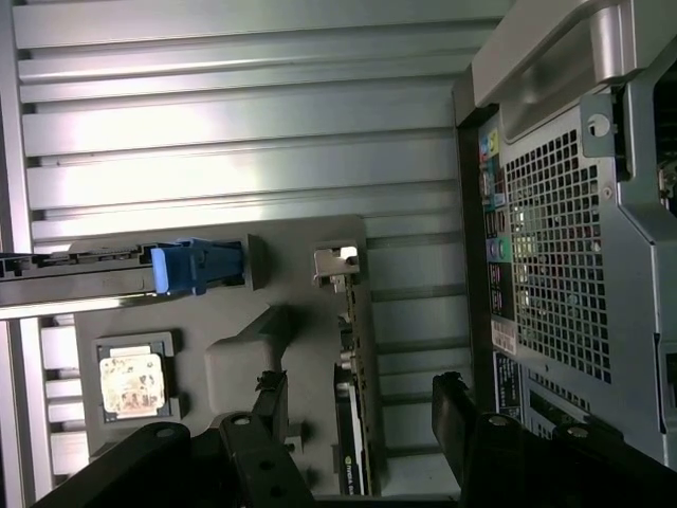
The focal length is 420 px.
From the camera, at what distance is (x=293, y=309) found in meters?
0.308

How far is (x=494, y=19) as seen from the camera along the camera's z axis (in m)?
0.306

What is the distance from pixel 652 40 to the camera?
0.147m

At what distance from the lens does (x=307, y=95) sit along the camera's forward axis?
1.010ft

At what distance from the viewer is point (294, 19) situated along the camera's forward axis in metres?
0.306

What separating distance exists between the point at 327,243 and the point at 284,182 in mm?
56

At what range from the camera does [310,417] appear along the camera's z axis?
30.9 centimetres

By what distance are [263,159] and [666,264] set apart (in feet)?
0.816

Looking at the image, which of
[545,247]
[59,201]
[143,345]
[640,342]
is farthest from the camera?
[59,201]

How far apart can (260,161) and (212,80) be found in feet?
0.229

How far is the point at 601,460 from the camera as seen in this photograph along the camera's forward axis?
85mm

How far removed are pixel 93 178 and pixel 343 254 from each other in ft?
0.754

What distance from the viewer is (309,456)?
309mm

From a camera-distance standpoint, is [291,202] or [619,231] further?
[291,202]

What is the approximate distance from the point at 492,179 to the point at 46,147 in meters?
0.325

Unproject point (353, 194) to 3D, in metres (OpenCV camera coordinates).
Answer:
(0.012, -0.048, 0.310)

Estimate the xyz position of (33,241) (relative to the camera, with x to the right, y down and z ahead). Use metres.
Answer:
(-0.228, -0.013, 0.309)

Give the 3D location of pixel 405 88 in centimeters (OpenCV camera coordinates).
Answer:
(5.1, -12.7, 30.8)

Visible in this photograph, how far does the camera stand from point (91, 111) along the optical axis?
30.8 centimetres

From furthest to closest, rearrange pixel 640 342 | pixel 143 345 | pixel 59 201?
pixel 59 201 > pixel 143 345 > pixel 640 342

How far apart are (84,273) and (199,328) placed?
155 mm

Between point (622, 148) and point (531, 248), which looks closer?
point (622, 148)

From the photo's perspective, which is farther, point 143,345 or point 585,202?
point 143,345
